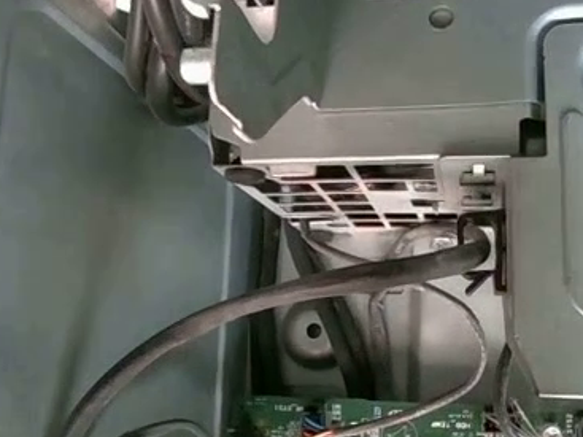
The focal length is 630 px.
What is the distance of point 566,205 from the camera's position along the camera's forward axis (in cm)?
13.0

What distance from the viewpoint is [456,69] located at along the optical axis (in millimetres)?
144

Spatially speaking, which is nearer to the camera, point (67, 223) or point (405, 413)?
point (67, 223)

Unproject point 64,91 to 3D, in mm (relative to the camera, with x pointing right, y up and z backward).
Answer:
(-49, 28, -145)

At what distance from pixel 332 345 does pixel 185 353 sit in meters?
0.058

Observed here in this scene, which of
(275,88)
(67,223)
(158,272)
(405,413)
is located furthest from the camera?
(405,413)

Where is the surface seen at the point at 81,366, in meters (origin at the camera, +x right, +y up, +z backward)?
(-0.046, -0.033, -0.144)

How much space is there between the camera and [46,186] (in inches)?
5.41

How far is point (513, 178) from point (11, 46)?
10.6cm

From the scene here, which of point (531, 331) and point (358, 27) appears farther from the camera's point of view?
point (358, 27)

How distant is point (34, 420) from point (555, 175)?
0.392 feet

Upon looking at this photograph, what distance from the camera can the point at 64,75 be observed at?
0.474 ft

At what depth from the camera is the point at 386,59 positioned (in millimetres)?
149

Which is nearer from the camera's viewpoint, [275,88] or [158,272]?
[275,88]

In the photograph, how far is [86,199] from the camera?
15.0cm

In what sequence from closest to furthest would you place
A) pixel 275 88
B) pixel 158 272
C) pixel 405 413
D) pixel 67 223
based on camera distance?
1. pixel 275 88
2. pixel 67 223
3. pixel 158 272
4. pixel 405 413

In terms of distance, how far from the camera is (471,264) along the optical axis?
0.460ft

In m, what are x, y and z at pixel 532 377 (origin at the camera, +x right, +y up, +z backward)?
(0.050, -0.033, -0.124)

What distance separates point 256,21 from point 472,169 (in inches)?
2.46

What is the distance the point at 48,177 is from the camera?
138 mm

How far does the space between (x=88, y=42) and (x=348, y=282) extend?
0.269 feet

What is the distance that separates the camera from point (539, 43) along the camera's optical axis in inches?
5.52

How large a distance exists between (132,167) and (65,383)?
58mm
